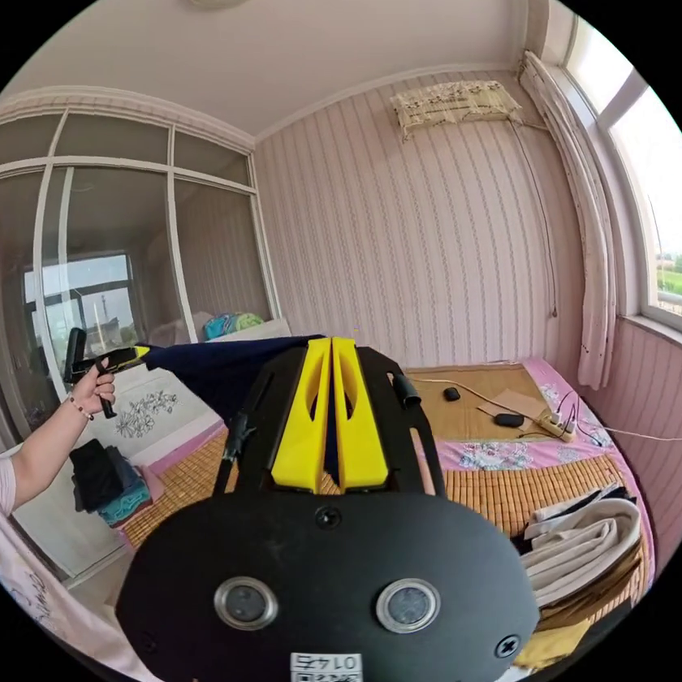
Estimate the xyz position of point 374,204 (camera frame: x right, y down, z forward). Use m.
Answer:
(0.280, -1.097, 1.644)

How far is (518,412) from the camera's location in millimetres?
951

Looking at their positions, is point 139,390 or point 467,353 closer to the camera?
point 139,390

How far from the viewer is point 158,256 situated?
1.274 metres

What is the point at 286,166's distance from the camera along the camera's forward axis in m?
1.821

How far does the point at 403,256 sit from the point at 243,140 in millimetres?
2143

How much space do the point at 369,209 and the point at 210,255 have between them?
1.396 metres

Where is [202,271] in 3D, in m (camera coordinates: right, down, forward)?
(-1.146, -0.579, 1.639)

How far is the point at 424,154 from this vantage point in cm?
136.5

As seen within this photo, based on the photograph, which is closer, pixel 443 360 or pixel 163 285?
pixel 163 285

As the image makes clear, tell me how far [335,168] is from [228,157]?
115.6cm

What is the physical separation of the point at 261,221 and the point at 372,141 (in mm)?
1306

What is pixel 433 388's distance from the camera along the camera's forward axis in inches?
56.30

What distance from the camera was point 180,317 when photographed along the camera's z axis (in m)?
1.458

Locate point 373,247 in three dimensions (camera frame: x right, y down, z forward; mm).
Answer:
(270, -756, 1754)

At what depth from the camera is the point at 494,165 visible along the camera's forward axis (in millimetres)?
1173

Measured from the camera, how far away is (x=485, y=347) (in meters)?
1.611

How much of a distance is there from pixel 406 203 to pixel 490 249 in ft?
2.388

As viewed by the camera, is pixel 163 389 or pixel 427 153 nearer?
pixel 163 389

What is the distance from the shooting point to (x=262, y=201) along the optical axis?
2.012m

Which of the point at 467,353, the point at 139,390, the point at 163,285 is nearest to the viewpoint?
the point at 139,390

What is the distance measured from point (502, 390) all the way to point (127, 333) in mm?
2447

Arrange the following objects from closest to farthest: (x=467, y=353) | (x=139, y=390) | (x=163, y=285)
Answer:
1. (x=139, y=390)
2. (x=163, y=285)
3. (x=467, y=353)
